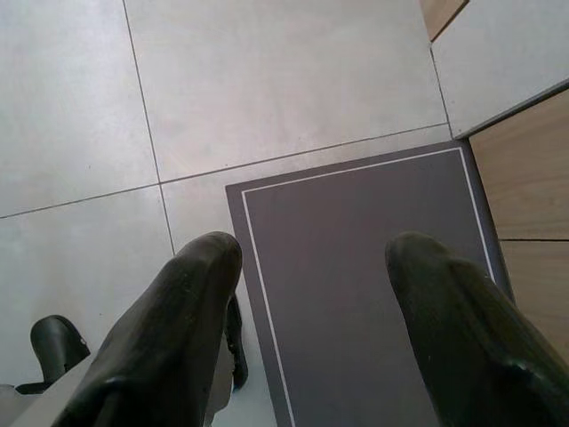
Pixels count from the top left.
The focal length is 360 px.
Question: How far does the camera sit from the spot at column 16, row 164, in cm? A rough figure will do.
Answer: ~61 cm

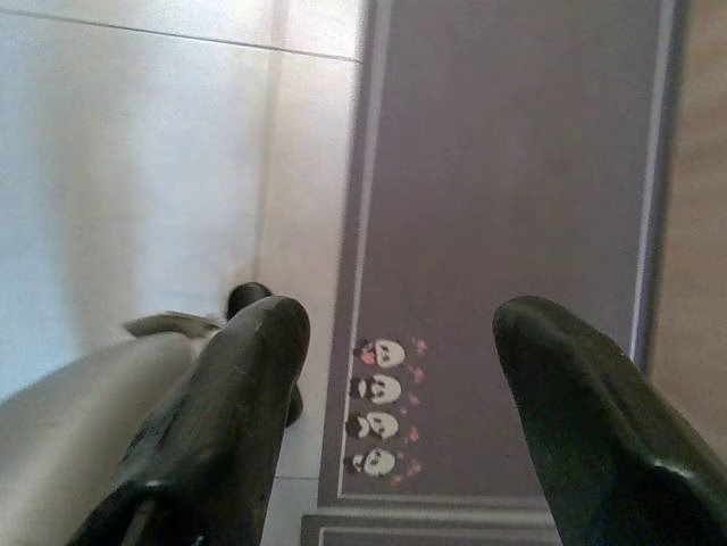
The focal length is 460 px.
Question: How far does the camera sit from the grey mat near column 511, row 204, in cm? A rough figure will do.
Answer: ~62 cm

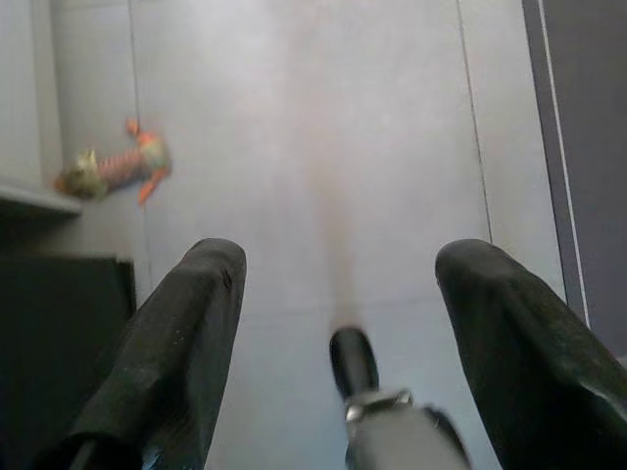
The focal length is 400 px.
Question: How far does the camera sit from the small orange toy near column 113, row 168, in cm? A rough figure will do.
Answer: ~65 cm

